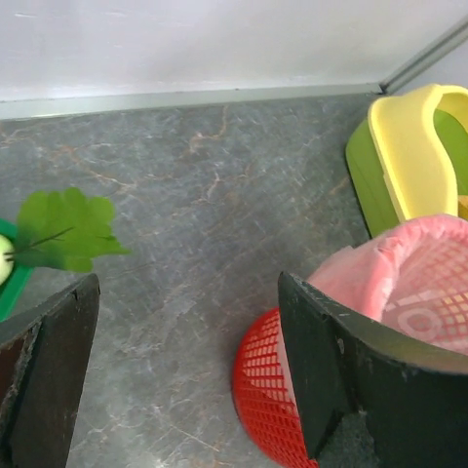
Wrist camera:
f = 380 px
### how much left or right till im lined up with the red basket at 265,374
Report lengths in meters. Digits only. Use signs: + is right.
0.068

### Please report the distance between the lens and the red basket at 265,374. Report lengths in meters. Digits only.
0.346

